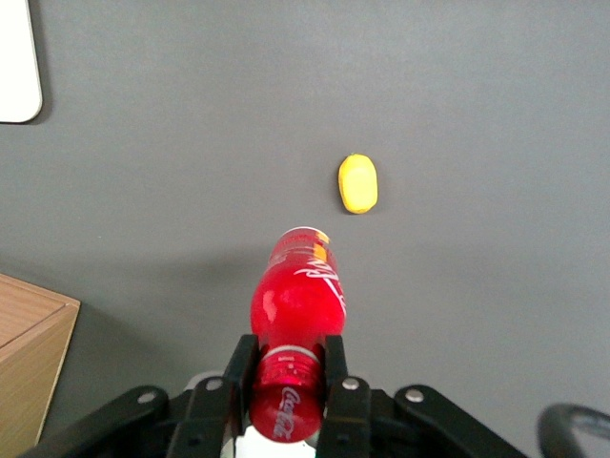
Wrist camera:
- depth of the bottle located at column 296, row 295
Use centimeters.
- Roughly 17.0 cm.
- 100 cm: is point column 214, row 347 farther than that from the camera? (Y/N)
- N.
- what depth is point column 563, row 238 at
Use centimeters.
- Roughly 56.8 cm.
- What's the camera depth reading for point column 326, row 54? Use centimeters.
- Roughly 49.0 cm.
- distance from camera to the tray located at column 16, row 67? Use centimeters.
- Roughly 47.5 cm.
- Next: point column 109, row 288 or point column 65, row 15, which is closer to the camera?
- Point column 65, row 15.
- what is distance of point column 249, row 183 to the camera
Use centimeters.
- Roughly 52.8 cm.
